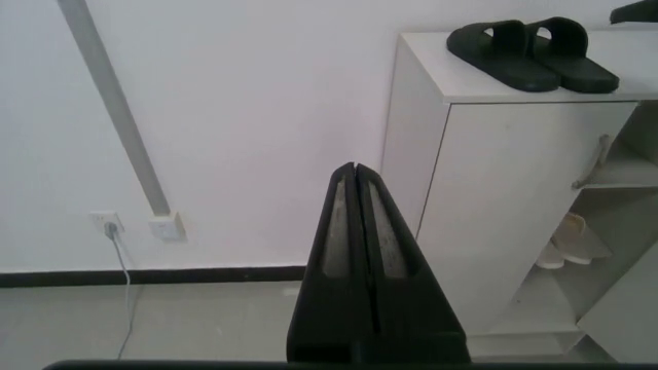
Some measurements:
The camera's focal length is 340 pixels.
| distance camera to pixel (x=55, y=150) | 79.6cm |
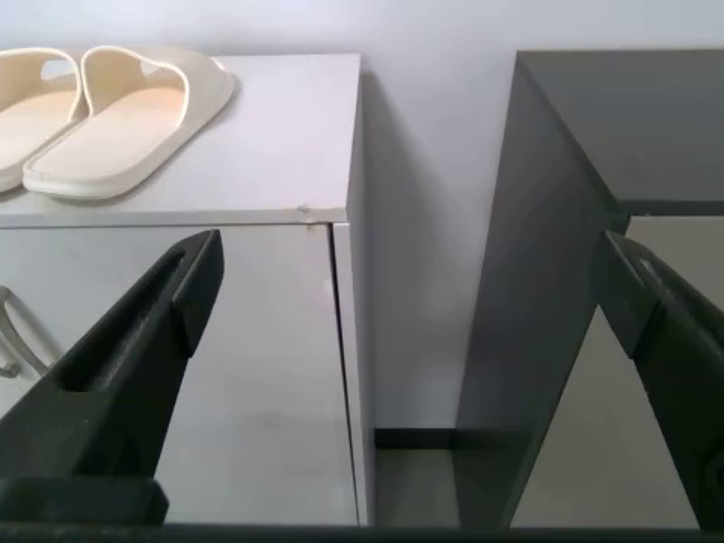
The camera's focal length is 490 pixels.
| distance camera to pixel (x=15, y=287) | 41.6cm |
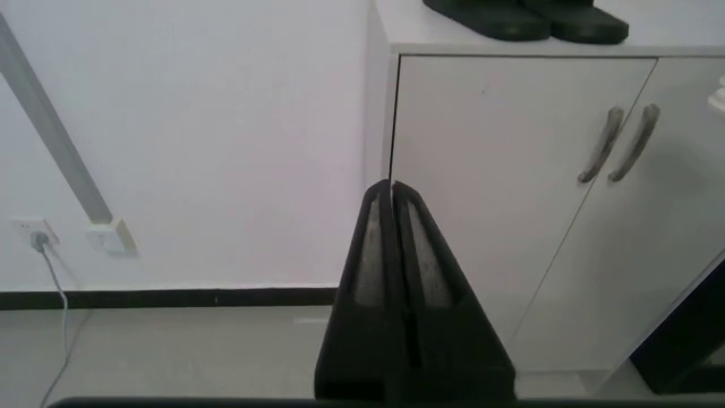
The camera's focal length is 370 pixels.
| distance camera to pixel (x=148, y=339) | 96.7cm |
